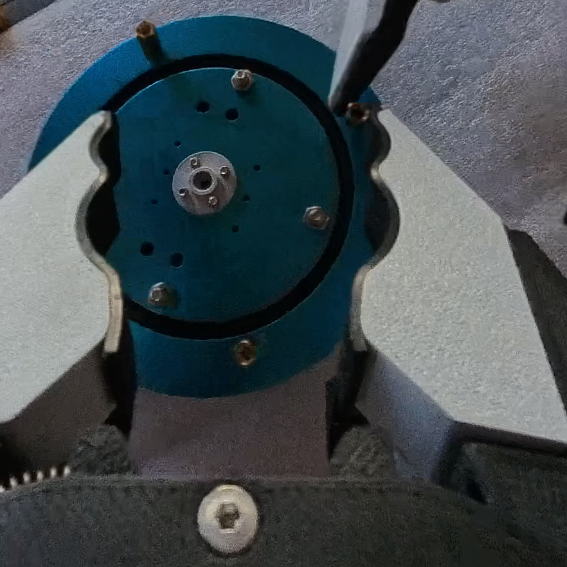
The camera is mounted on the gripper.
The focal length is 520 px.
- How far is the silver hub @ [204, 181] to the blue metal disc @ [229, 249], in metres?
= 0.022
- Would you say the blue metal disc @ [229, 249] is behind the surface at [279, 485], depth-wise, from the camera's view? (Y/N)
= Y.
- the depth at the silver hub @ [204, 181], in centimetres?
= 15.5
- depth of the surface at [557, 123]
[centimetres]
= 17.5
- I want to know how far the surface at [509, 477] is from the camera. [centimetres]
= 6.6
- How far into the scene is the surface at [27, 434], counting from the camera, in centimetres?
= 6.7
